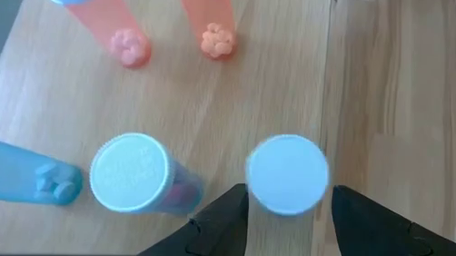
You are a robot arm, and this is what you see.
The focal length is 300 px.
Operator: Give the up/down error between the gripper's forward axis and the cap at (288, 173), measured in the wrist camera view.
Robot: 0.014 m up
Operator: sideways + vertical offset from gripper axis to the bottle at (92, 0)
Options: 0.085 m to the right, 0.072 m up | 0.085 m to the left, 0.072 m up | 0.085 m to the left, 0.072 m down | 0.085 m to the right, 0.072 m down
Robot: 0.085 m to the left, 0.072 m up
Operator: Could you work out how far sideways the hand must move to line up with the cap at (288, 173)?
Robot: 0.004 m to the left
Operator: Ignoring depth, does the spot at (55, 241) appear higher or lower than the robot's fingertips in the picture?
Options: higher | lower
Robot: lower
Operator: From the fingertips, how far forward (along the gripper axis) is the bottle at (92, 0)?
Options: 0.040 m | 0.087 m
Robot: 0.040 m
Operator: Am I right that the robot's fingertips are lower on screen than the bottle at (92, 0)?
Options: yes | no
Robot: yes
